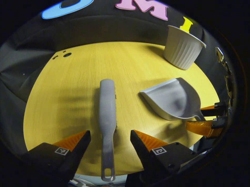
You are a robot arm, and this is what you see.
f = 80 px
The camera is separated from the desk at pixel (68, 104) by 0.209 m.
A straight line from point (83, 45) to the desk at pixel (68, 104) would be 0.530 m long.
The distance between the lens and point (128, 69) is 0.318 m.
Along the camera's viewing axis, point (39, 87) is 0.223 m out.
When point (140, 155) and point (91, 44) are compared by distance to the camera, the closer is point (140, 155).
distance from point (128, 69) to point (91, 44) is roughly 0.411 m
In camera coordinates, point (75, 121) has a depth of 0.183 m.
